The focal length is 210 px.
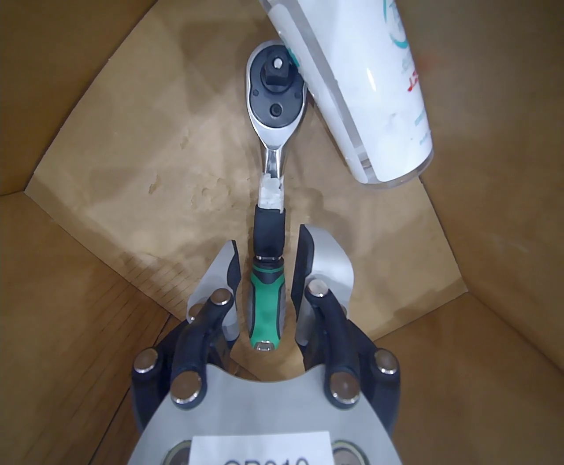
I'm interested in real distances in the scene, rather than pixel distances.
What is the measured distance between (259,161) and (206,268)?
0.292ft

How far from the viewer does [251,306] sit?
156mm

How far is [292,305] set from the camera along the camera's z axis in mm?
181

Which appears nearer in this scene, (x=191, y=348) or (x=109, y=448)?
(x=191, y=348)

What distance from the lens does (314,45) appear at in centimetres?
7.0

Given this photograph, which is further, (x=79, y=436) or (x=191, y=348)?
(x=79, y=436)

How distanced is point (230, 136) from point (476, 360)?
229mm

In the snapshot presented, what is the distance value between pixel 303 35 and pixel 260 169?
0.07m

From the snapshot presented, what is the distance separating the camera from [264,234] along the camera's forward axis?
5.38 inches

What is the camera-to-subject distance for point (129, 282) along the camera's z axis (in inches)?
6.75

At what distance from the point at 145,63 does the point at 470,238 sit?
211 millimetres

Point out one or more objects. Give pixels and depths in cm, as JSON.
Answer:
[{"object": "box", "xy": [110, 154], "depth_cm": 12.9}]

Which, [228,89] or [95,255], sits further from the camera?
[95,255]

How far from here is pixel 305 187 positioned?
0.458ft

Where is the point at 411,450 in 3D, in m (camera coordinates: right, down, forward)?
(0.087, 0.145, 0.129)

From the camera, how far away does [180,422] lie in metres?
0.05

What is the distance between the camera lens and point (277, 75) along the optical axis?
3.76 inches

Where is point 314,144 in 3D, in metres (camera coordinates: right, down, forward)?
(0.021, -0.052, 0.129)
